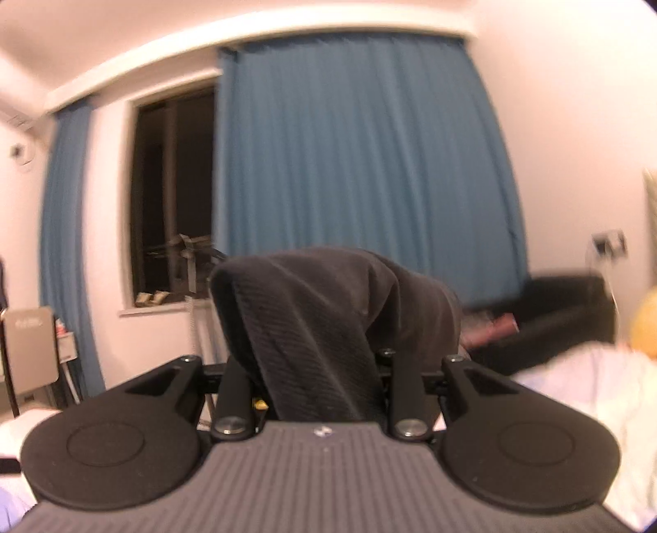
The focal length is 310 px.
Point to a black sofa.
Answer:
(566, 312)

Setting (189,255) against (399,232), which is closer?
(189,255)

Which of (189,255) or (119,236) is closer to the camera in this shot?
(189,255)

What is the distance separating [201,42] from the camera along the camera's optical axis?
139.9 cm

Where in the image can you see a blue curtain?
(361, 164)

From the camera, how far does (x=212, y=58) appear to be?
159.6 centimetres

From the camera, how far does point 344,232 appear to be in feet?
5.095

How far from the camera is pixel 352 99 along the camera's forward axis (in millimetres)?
1566

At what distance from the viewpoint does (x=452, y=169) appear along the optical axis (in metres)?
1.577

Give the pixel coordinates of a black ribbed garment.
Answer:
[328, 320]

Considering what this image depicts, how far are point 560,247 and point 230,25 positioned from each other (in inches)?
91.98

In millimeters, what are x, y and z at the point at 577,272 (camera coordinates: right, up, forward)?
(1183, -24, 1066)

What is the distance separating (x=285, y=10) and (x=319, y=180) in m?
1.195

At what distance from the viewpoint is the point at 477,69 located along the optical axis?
1596 millimetres

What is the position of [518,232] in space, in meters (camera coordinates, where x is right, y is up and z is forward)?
(1.171, 0.211, 1.581)

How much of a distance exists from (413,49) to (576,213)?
1.428 metres

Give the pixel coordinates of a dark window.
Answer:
[172,197]

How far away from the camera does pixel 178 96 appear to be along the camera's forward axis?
1718mm

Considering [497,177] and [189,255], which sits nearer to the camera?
[189,255]

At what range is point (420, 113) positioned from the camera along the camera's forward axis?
5.170ft

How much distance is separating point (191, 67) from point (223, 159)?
2.956 feet
